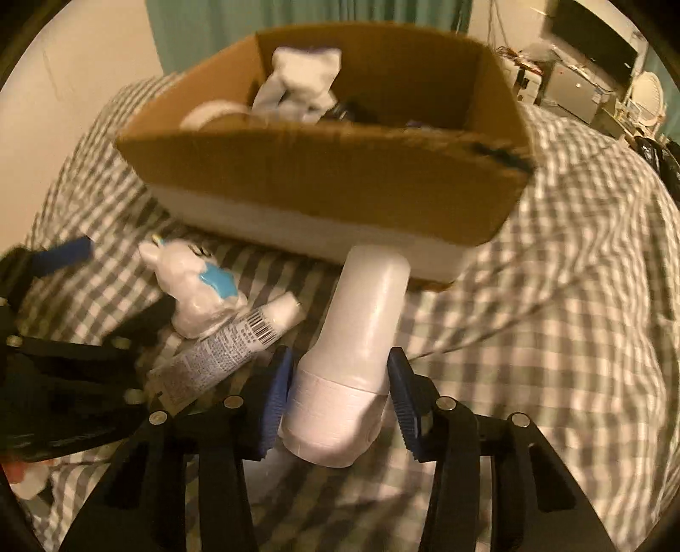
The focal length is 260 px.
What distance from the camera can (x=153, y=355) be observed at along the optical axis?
0.393 ft

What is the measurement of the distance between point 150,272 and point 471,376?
0.646 feet

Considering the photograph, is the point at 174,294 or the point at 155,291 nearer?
the point at 174,294

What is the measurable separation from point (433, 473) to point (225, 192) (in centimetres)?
14.9

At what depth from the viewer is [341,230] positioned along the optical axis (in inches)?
4.08

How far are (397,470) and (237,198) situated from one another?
0.135 metres

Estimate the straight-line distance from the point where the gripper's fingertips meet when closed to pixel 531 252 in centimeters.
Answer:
13.2

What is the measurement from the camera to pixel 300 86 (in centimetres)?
12.0

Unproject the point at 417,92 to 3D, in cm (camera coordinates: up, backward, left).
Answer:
(15.8, -16.4, -6.4)

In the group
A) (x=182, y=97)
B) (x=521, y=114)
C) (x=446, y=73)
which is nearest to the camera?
(x=521, y=114)

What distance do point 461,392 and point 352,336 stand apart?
2.27 inches

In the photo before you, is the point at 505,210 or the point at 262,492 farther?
the point at 262,492

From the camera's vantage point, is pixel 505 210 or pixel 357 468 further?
pixel 357 468

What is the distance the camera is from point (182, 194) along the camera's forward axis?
11.2 cm

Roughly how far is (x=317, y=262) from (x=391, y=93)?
0.160 m

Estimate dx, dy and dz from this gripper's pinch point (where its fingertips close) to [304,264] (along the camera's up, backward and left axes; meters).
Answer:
(0.049, -0.021, 0.022)

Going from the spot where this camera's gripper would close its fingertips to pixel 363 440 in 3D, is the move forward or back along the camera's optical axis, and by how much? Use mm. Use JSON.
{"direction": "back", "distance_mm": 41}

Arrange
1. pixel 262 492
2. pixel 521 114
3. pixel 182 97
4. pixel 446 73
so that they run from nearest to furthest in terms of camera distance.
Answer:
1. pixel 521 114
2. pixel 262 492
3. pixel 182 97
4. pixel 446 73

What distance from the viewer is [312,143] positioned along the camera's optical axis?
0.066 m

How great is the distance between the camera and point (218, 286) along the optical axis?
0.402 ft

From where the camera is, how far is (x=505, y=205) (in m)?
0.064

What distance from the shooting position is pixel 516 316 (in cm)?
11.7

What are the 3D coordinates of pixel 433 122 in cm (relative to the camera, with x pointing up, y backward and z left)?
(14.2, -18.4, -8.1)

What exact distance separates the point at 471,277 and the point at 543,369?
0.071 m

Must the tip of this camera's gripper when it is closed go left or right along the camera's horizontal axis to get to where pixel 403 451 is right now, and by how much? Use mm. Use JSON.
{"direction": "right", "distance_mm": 26}

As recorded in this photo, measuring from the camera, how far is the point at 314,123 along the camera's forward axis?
6.4cm

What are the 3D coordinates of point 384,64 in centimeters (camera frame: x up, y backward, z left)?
(17.5, -14.9, -3.5)
